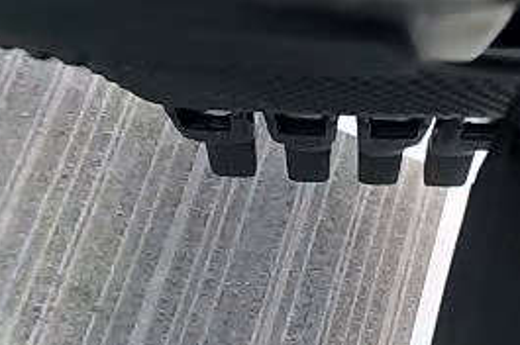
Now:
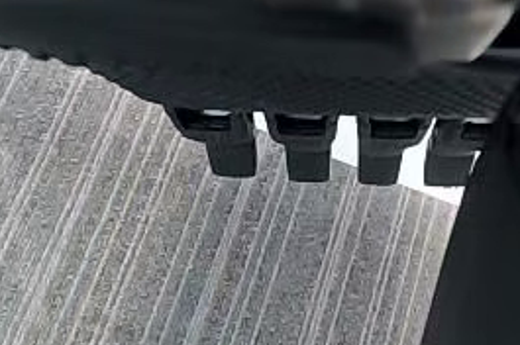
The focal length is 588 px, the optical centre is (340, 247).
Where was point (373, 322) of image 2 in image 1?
[341, 283]
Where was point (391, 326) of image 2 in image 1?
[359, 288]
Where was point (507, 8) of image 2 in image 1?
on the gripper
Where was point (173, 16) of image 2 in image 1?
on the gripper
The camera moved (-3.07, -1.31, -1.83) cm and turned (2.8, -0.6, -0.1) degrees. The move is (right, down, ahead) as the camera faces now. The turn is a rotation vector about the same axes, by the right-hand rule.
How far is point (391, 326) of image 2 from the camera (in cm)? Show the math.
In image 1: (359, 288)
Lens distortion: small
With the camera's turn undone = (359, 288) rotated by (-2.8, 0.6, 0.1) degrees = (365, 317)
Shift in x = 365 - 391 = -26 px
Pixels from centre = 365 - 340 = 25 px
Depth = (focal length * move right - pixels from centre * move ahead) / shift = (588 * (-3.07) - 25 * (-1.83)) / (-26) = (-1805.16 - (-45.75)) / (-26) = -1759.41 / (-26) = 67.7 cm
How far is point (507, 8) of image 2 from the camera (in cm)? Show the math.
In image 1: it moves with the camera, so can't triangulate
Depth ≈ 5.5 cm
